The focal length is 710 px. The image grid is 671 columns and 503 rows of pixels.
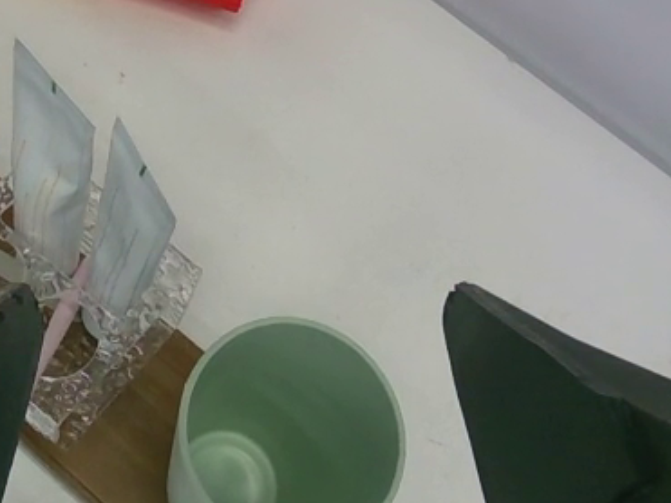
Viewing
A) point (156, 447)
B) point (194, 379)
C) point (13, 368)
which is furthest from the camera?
point (156, 447)

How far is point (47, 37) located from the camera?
0.489 meters

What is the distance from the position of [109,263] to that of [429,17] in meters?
0.452

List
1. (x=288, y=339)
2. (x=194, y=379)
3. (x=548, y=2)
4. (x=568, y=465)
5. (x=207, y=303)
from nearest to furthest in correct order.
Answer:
(x=568, y=465) < (x=194, y=379) < (x=288, y=339) < (x=207, y=303) < (x=548, y=2)

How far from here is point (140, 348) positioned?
0.371 meters

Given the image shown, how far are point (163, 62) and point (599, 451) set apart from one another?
48.5 centimetres

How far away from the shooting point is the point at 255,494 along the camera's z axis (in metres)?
0.374

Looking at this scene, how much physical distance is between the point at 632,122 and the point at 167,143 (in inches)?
17.12

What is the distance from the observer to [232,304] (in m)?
0.445

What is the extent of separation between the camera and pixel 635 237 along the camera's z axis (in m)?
0.600

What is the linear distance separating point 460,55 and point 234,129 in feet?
0.784

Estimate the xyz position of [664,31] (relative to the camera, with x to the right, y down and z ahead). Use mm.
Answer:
(271, -183, 608)

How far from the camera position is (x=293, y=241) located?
19.03 inches

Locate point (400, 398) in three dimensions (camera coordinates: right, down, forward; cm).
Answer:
(4.0, 9.2, 45.7)

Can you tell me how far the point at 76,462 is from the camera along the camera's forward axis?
0.346 m

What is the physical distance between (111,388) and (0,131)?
0.671 ft

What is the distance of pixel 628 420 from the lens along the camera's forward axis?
0.085 meters

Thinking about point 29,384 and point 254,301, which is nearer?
point 29,384

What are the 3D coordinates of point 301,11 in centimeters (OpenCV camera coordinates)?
(-3.0, -20.5, 59.3)

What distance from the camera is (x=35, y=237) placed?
0.302 m

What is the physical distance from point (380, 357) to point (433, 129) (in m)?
0.209

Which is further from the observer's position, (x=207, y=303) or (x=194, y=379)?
(x=207, y=303)

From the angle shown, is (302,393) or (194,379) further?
(302,393)
